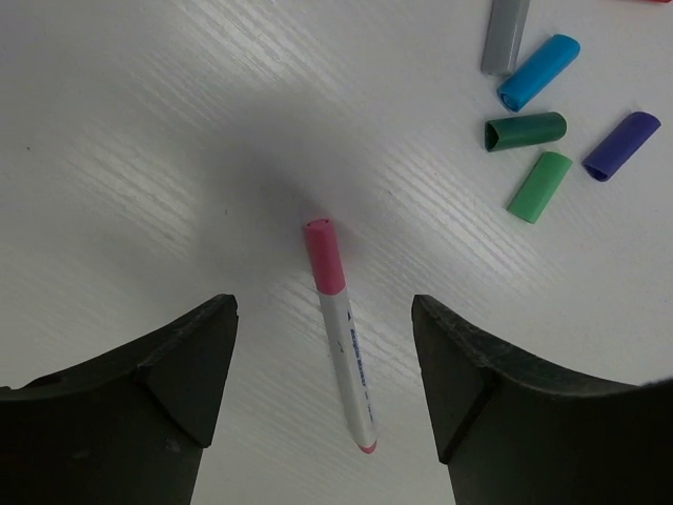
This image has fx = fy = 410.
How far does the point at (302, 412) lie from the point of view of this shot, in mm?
203mm.
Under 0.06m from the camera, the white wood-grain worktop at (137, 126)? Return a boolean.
False
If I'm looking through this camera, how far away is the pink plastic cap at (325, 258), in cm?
17.0cm.
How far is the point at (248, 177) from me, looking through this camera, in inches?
6.4in.
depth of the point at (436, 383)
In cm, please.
12.3cm.
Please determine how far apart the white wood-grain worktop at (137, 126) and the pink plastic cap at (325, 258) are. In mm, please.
86mm.
